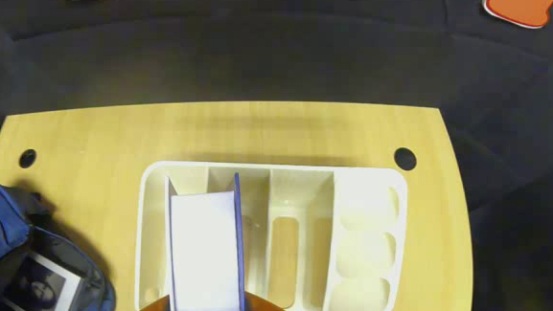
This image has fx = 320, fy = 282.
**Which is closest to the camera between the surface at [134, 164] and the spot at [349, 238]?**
spot at [349, 238]

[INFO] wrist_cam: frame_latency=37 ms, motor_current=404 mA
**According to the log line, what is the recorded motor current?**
The recorded motor current is 404 mA.

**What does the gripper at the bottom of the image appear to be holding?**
A white and blue box-like object

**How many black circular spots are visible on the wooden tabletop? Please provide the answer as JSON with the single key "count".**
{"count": 2}

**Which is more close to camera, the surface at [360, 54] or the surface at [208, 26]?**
surface at [208, 26]

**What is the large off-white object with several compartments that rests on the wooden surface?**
A divided tray

